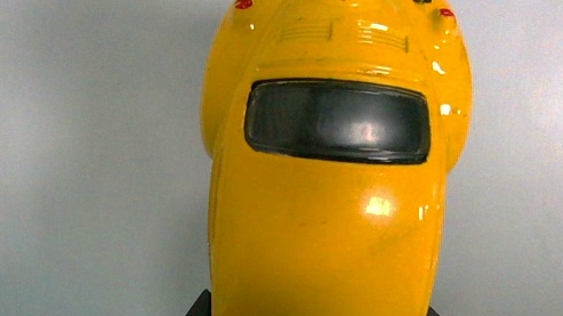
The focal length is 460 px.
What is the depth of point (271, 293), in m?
0.071
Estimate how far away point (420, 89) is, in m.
0.071
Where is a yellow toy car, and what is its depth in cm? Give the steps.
Location: (326, 250)
Edges: (209, 188), (445, 204)
Apparent size = √((445 - 209)² + (204 - 188)²) = 237 px
Physical size ≈ 3.8 cm
Depth = focal length · physical size / apparent size = 460 · 3.8 / 237 = 7.4 cm
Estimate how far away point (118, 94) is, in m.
0.150
